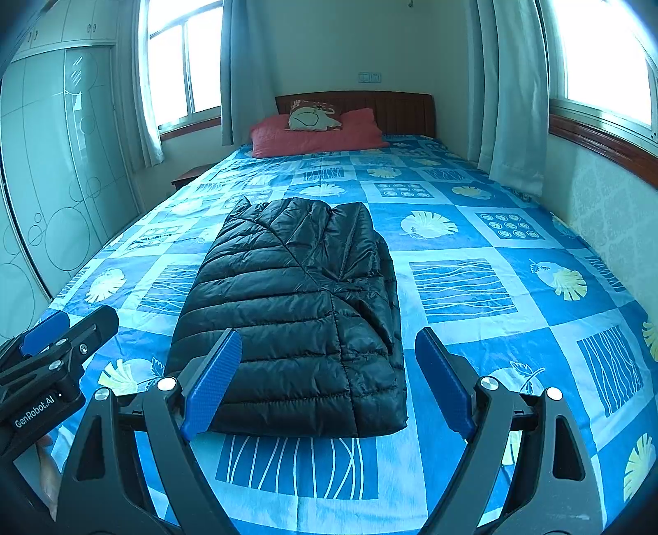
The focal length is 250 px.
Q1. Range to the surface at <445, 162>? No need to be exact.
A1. 101 cm.

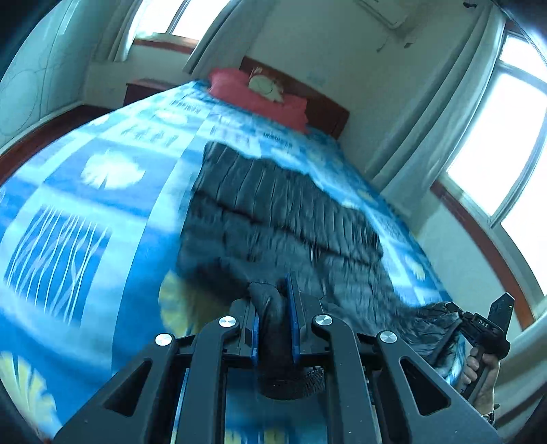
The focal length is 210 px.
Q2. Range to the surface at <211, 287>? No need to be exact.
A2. 24 cm.

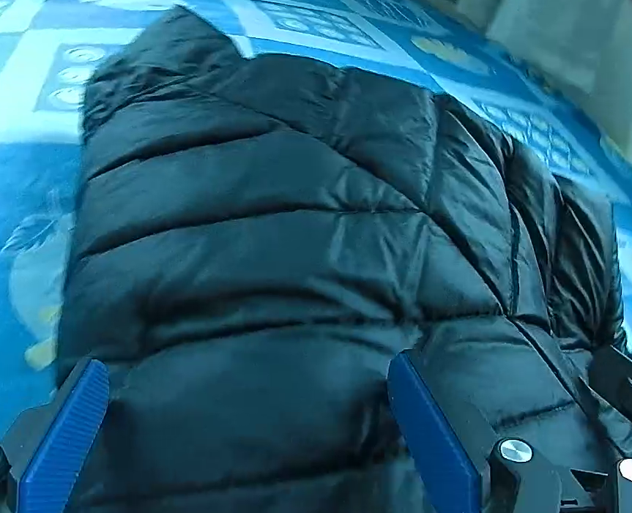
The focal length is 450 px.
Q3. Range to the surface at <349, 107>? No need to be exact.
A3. 17 cm.

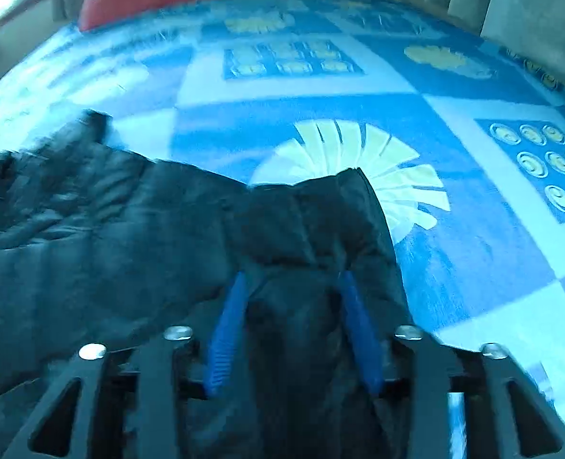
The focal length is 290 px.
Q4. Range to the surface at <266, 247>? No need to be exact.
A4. 14 cm.

